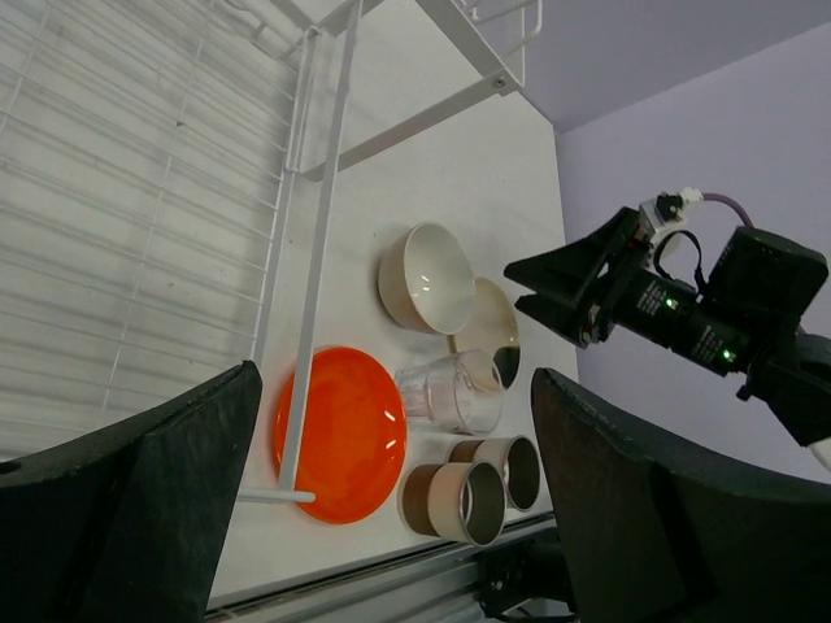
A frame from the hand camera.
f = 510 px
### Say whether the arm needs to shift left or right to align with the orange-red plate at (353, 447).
Looks like left.

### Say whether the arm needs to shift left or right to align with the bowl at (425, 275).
Looks like right.

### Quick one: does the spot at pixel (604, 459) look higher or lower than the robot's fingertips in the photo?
The spot at pixel (604, 459) is lower in the photo.

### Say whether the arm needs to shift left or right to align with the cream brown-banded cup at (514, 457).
Looks like right.

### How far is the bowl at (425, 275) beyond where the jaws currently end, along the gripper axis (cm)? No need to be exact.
Around 32 cm forward.

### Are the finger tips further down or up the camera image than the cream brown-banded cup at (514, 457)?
In the camera image, the finger tips appear further up.

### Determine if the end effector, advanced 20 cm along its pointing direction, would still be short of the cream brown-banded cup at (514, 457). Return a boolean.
false

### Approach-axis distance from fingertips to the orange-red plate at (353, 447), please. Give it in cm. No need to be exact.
I'd say 12 cm.

